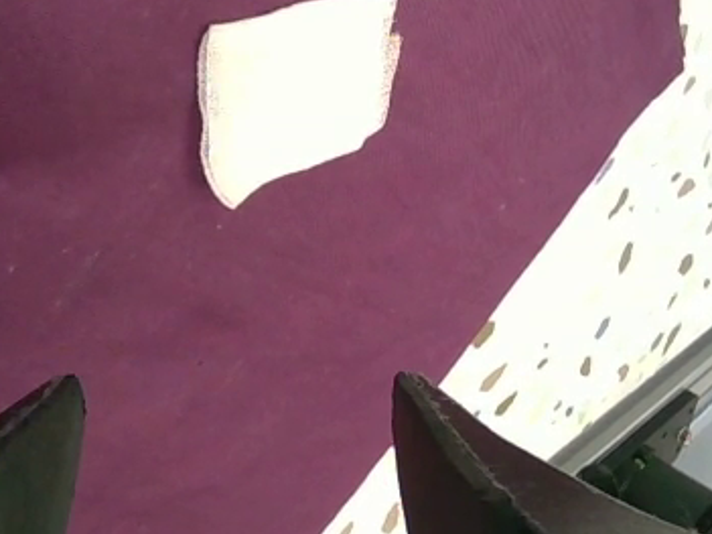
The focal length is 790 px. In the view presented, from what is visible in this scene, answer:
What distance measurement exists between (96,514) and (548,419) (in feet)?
1.005

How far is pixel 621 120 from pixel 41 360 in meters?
0.285

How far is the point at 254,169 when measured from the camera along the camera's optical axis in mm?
223

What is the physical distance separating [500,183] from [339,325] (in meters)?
0.092

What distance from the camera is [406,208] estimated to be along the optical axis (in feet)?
0.942

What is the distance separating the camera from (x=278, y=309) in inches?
10.23

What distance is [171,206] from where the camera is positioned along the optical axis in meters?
0.210

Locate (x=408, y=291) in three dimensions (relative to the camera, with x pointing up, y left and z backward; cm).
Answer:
(-0.9, -2.0, -31.1)

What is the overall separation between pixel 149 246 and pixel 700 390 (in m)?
0.576

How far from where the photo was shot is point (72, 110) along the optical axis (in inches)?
6.99

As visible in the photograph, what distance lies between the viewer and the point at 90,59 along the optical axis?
0.176 m

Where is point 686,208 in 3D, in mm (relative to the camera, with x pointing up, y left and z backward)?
(35, -196, -490)

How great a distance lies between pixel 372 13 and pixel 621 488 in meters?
0.448

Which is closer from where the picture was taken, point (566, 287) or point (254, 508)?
point (254, 508)

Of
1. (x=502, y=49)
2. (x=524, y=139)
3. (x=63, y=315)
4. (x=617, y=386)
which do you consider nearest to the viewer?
(x=63, y=315)

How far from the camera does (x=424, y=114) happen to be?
10.72 inches

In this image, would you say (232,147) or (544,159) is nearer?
(232,147)

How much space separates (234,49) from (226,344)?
0.309 ft

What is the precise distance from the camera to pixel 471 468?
100 millimetres

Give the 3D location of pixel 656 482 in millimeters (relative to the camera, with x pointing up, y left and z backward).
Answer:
(-150, -209, -575)

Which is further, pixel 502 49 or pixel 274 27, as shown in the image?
pixel 502 49

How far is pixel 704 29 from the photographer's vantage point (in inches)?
16.06

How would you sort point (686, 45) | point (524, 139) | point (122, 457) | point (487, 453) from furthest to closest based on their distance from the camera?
point (686, 45)
point (524, 139)
point (122, 457)
point (487, 453)
